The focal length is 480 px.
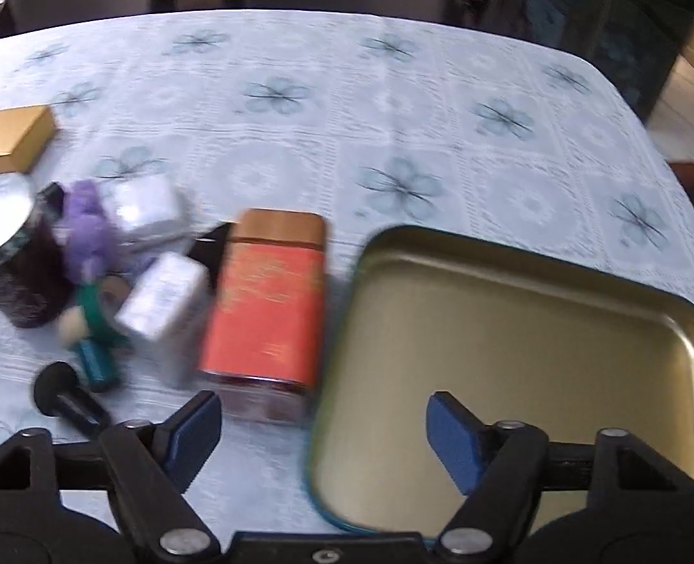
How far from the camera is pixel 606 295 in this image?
1.148 feet

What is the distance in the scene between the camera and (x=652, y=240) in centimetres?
41.4

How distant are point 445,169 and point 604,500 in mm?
405

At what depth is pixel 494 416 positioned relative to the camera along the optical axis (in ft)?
0.99

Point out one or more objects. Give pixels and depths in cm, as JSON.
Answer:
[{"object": "tray", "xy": [515, 346], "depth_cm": 33.3}]

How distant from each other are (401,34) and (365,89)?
16.7 cm

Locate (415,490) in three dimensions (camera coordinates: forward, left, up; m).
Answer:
(0.272, -0.043, -0.127)

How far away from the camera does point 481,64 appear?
570mm

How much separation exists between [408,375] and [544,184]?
0.25 m

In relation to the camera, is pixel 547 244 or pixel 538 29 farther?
pixel 538 29

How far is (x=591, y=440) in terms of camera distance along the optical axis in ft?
0.97

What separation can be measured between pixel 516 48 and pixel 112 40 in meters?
0.59

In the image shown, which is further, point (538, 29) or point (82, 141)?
point (538, 29)

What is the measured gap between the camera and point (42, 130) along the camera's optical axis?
41.8cm

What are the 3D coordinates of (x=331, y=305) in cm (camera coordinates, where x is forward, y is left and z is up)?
(34.3, 1.1, -1.6)

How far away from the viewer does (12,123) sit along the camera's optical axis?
15.78 inches

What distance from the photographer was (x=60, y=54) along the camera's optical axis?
1.828 feet

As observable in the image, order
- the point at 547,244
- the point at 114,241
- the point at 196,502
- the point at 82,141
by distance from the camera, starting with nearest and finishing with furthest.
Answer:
1. the point at 196,502
2. the point at 114,241
3. the point at 547,244
4. the point at 82,141
